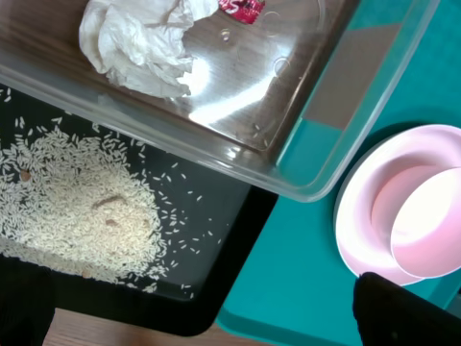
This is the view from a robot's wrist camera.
Sideways and up-down adjustment to point the claw at the teal tray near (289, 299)? It needs 97 mm to the right and 221 mm down.
